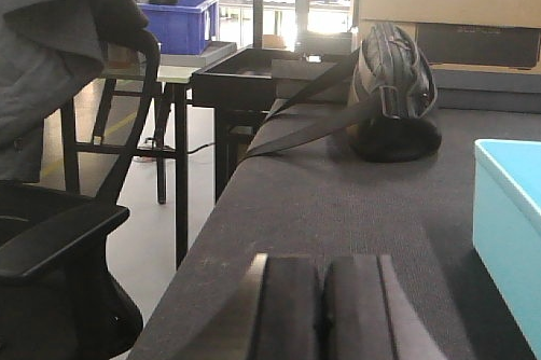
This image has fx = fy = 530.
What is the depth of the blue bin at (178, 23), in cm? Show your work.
Real size ≈ 15.5 cm
Edges: (178, 2), (178, 53)
Size in pixels = 53 − 2 = 51 px
Distance from the camera = focal length × real size / size in pixels = 530 × 15.5 / 51 = 161.1 cm
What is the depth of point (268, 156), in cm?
74.4
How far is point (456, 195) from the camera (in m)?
0.62
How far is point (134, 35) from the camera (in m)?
1.06
